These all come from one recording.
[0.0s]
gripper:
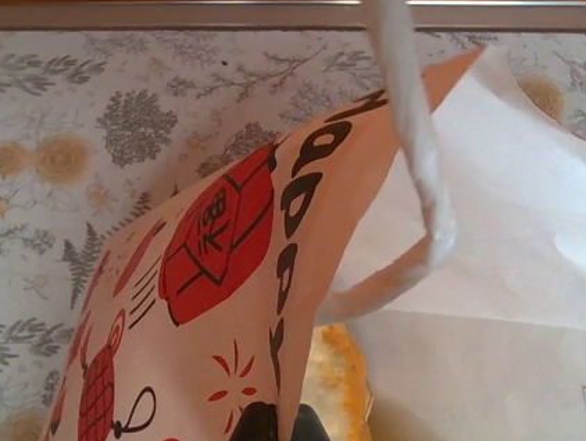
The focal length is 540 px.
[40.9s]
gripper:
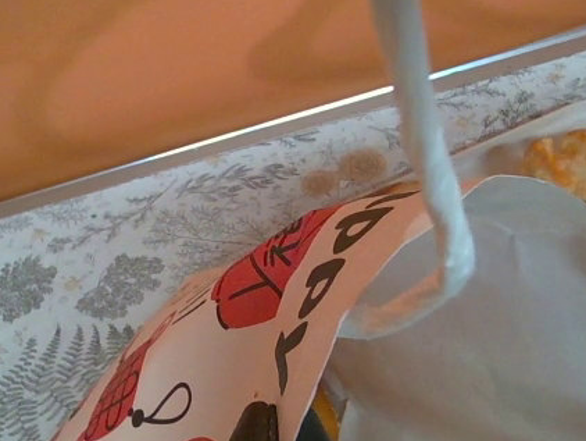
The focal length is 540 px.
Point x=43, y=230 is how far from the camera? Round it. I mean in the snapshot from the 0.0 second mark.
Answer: 37 cm
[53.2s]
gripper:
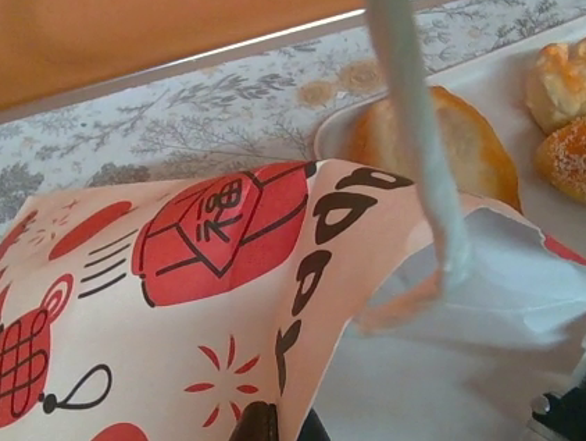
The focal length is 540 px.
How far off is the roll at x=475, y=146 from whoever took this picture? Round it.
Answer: 30 cm
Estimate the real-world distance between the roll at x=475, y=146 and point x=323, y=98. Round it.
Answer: 16 cm
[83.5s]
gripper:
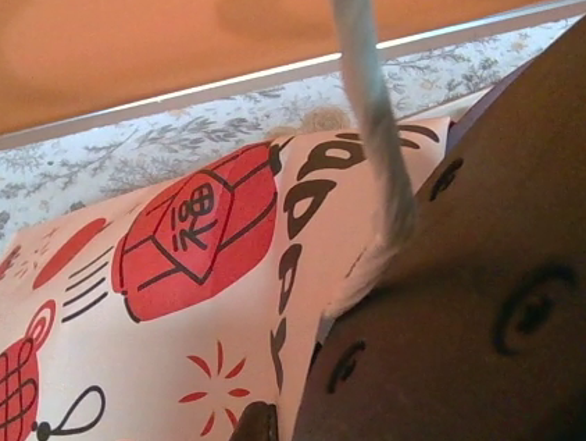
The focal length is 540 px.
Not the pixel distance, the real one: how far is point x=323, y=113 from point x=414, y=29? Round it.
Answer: 15 cm
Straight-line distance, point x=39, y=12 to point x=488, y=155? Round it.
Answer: 46 cm
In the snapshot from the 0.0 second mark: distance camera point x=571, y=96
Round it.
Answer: 42 cm
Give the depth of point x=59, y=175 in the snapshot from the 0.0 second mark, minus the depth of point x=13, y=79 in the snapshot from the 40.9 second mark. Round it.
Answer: -6 cm
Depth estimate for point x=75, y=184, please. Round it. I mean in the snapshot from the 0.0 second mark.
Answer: 38 cm
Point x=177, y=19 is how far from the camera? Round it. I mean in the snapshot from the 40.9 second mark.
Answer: 44 cm
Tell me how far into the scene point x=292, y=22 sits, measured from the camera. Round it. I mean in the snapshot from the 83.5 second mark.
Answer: 50 cm
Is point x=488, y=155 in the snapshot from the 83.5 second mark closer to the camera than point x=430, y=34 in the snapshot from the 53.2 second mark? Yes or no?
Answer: yes
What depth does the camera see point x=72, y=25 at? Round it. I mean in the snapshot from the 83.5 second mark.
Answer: 45 cm
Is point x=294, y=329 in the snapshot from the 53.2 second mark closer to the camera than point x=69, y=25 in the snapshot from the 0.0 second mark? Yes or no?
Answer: yes
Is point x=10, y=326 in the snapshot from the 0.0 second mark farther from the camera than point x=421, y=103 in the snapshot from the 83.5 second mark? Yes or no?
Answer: no
